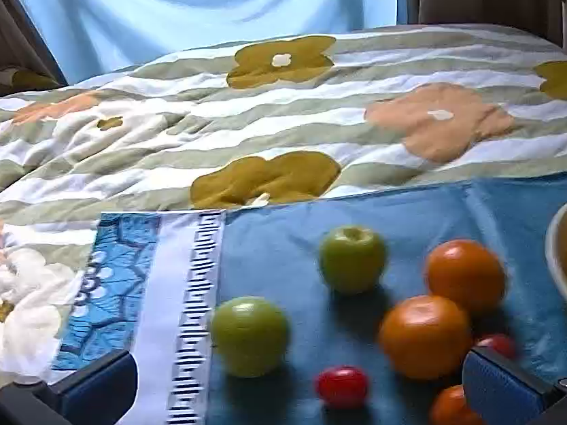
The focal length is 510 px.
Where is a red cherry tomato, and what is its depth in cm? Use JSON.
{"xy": [343, 388], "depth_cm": 30.1}
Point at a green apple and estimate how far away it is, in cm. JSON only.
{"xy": [351, 253], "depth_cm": 36.3}
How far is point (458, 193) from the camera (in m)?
0.466
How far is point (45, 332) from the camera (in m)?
0.636
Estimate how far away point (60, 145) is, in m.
1.024
